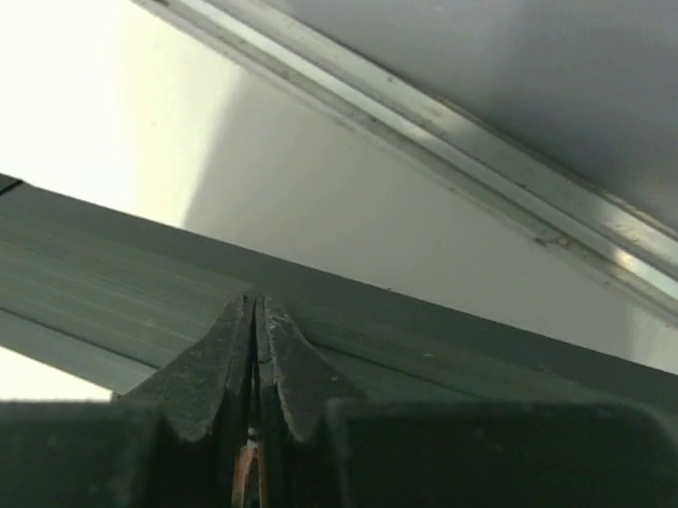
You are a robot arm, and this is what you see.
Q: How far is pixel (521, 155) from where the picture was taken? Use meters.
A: 0.403 m
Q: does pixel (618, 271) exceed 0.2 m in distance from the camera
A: yes
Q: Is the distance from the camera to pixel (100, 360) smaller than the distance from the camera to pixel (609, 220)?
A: yes
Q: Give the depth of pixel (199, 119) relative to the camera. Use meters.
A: 0.400 m
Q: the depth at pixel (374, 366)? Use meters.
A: 0.140 m
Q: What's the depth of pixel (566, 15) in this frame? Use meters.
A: 0.220 m
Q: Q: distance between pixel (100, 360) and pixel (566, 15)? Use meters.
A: 0.200 m
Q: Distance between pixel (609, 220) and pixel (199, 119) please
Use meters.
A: 0.283 m
